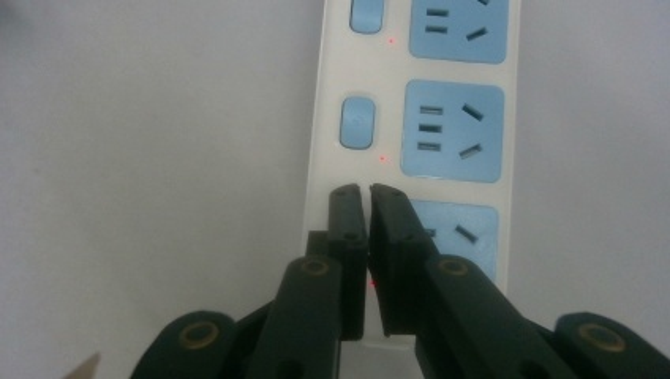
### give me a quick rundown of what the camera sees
A white power strip with blue sockets and blue switches lies on a plain pale surface, with small red lights lit beside the switches. The black gripper fingers come in from the bottom and cover the lower part of the strip.

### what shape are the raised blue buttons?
Rounded rectangles

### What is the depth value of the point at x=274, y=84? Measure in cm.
15.1

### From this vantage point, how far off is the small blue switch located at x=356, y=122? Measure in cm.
12.1

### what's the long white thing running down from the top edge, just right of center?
It's a power strip.

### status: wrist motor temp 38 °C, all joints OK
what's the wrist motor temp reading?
38 °C

